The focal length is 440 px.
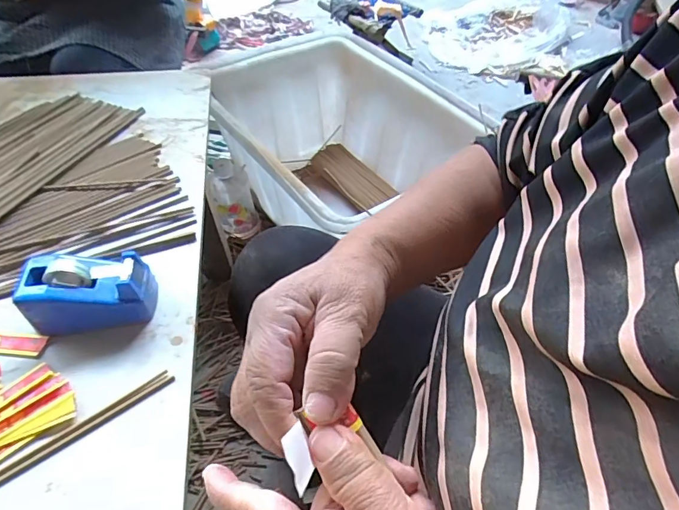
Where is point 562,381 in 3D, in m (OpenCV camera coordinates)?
(0.089, 0.050, 0.175)

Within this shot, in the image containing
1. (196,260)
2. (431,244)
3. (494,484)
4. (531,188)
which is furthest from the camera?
(196,260)

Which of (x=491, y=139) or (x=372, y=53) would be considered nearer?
(x=491, y=139)

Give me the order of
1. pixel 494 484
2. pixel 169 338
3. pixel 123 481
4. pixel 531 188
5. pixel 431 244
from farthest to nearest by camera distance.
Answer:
pixel 169 338
pixel 123 481
pixel 431 244
pixel 531 188
pixel 494 484

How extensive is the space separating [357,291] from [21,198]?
472 mm

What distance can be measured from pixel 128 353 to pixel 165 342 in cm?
3.2

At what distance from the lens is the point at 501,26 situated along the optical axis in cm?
173.3

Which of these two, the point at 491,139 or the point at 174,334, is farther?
the point at 174,334

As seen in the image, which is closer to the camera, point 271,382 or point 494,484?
point 494,484

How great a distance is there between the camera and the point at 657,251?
0.158 meters

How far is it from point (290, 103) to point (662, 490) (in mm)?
1039

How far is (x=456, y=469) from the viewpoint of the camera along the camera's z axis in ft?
0.589

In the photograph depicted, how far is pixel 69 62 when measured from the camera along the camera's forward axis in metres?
0.719

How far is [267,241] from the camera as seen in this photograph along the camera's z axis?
460 millimetres

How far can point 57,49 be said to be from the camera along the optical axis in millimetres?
736

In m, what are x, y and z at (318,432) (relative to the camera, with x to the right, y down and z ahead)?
(-0.009, 0.075, 0.188)

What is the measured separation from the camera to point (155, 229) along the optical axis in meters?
0.491

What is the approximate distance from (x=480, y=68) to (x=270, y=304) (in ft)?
5.215

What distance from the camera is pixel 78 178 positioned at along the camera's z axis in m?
0.529

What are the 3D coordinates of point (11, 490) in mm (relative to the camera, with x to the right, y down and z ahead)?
(-232, 167, 320)

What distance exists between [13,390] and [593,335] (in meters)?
0.416

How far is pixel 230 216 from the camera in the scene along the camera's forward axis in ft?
3.233

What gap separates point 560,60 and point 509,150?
1.587 metres
